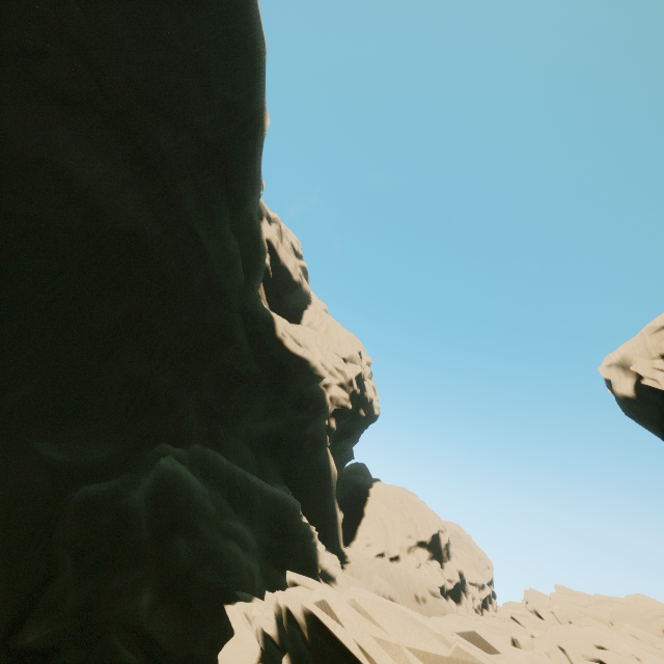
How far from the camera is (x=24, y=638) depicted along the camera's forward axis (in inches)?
407

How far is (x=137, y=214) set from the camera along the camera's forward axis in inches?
620

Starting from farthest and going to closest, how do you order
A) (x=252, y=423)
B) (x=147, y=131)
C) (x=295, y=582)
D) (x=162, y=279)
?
1. (x=252, y=423)
2. (x=162, y=279)
3. (x=147, y=131)
4. (x=295, y=582)

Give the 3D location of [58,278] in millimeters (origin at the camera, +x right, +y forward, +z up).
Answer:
(-10898, 13234, 2130)

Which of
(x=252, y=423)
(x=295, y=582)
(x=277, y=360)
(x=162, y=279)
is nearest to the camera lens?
(x=295, y=582)

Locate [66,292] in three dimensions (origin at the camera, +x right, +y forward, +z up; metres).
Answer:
(-10.79, 13.52, 1.63)

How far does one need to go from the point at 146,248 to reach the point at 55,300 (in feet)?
15.9

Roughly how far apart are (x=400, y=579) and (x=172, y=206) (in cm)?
3625

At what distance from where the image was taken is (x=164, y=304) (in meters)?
17.8

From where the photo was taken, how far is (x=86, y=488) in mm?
13156

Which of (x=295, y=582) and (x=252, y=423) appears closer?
(x=295, y=582)

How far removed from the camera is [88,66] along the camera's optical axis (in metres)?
12.4

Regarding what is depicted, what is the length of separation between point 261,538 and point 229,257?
1603 cm

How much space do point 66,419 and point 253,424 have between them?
16233 mm

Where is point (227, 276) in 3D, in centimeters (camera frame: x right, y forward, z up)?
(-659, 2098, 351)

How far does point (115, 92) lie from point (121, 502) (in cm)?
1669

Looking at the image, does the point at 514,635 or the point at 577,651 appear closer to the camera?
the point at 577,651

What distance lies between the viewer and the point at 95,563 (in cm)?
1182

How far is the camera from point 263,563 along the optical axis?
17391mm

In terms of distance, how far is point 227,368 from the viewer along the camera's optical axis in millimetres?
22531

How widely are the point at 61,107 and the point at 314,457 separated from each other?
3221 cm

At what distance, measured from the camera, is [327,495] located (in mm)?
35531
